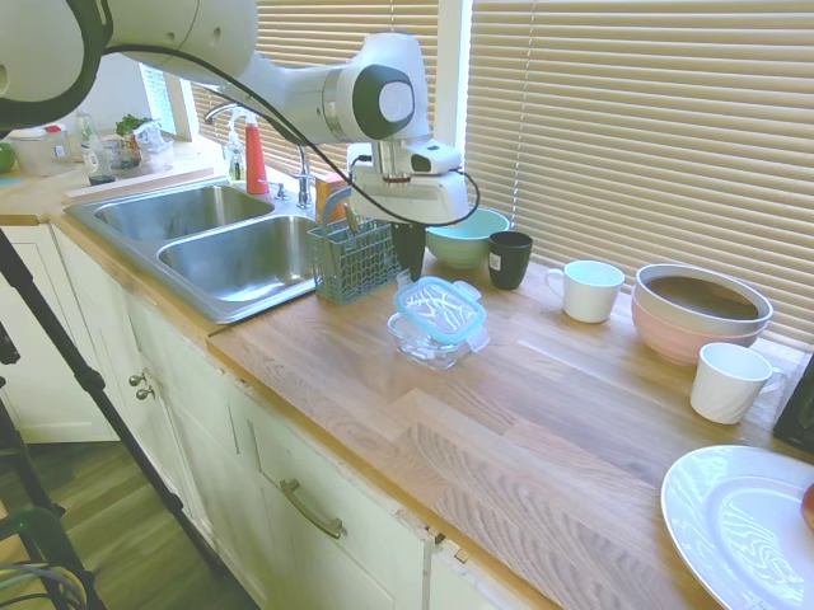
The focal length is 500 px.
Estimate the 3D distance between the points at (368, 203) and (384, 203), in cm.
3.6
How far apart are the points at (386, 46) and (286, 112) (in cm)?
14.7
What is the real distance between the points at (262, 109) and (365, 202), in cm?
22.4
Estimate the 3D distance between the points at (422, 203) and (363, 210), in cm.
12.5
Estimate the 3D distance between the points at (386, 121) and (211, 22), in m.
0.240
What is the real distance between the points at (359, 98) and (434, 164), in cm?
13.4
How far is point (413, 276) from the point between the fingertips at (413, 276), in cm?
1.5
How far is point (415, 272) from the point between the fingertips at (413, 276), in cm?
1.8
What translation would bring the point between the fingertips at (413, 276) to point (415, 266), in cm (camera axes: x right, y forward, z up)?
0.2, -2.4, 1.5
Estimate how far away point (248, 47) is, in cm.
42.6
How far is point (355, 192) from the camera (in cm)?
78.6
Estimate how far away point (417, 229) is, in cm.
74.3
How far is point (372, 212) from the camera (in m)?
0.780
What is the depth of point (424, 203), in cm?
70.6
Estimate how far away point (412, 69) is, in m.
0.638
